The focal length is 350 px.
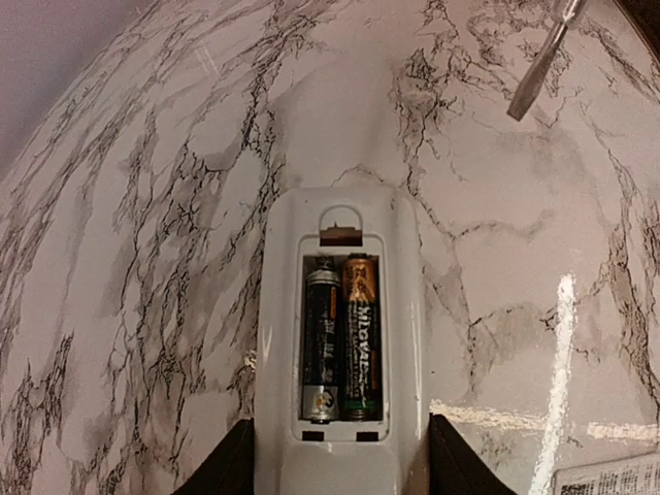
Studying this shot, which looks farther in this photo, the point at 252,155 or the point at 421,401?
the point at 252,155

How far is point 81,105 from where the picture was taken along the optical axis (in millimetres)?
313

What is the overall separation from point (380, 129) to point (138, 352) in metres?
0.18

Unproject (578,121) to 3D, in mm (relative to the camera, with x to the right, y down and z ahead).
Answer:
(148, -82, 167)

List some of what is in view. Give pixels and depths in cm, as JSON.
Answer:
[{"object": "remote control", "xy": [345, 309], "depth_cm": 9.4}]

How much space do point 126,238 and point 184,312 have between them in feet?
0.25

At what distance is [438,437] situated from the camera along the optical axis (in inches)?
3.05

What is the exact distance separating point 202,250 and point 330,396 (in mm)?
122

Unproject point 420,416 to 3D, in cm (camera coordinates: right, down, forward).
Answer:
(2.2, 4.2, 8.2)

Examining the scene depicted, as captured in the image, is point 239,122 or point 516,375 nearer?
point 516,375

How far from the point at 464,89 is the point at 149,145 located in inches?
9.01

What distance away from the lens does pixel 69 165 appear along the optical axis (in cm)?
25.7

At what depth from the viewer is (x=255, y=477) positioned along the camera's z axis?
75 millimetres

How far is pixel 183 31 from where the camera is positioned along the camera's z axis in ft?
1.09

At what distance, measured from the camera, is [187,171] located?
207 mm

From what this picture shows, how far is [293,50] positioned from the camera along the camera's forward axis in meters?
0.25

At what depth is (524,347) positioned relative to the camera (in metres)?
0.12

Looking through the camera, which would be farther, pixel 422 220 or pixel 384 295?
pixel 422 220
